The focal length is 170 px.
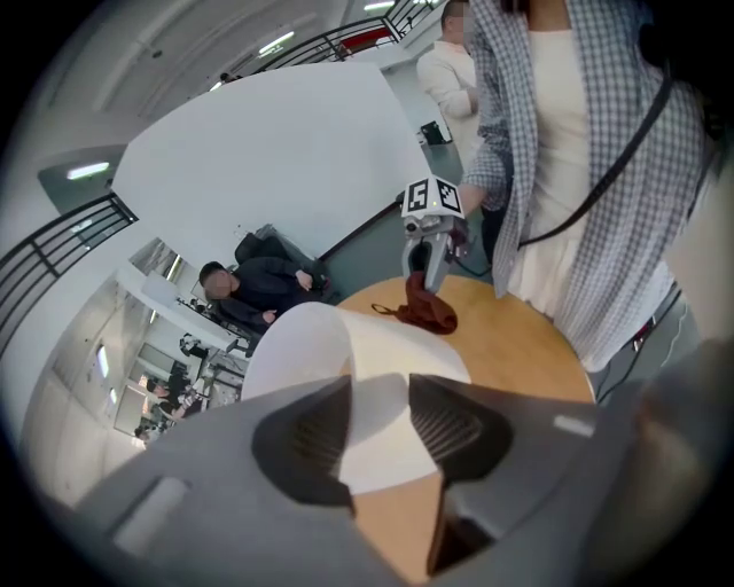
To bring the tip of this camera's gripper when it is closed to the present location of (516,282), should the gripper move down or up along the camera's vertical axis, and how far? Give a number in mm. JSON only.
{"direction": "up", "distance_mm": 78}

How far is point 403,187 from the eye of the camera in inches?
94.32

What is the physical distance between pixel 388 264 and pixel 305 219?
4.421ft

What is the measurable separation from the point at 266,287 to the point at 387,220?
1.949 meters

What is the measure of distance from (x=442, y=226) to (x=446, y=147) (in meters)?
4.942

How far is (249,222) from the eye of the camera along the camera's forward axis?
1963mm

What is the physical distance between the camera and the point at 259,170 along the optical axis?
163.7cm

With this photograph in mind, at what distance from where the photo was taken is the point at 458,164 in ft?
8.422

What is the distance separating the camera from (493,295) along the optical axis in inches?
16.11

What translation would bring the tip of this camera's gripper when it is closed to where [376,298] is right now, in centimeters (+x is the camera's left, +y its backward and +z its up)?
(-0.6, -52.4, 2.9)

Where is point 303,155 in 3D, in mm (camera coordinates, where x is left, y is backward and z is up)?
(862, -1721, 1697)

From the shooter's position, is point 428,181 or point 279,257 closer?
point 428,181

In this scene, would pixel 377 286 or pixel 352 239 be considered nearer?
pixel 377 286

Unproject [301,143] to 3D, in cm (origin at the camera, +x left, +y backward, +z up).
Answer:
(87.3, -162.3, 180.5)

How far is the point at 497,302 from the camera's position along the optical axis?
0.394 meters

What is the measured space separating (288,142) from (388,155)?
1319mm

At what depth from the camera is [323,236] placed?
247.9 cm

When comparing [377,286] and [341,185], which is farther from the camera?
[341,185]

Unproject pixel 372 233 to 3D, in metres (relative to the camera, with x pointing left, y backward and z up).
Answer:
(0.013, -2.494, 0.880)

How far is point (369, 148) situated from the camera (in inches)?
75.15

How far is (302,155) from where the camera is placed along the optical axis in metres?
1.715

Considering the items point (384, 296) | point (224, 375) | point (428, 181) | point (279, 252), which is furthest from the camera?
point (224, 375)

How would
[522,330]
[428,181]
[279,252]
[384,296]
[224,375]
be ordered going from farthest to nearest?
1. [224,375]
2. [279,252]
3. [384,296]
4. [522,330]
5. [428,181]

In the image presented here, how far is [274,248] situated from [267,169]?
1232 millimetres

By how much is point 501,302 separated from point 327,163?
243.0cm

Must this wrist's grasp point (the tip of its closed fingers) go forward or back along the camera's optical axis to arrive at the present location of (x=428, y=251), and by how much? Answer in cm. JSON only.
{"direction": "forward", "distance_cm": 16.8}

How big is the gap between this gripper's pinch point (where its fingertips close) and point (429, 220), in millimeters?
236
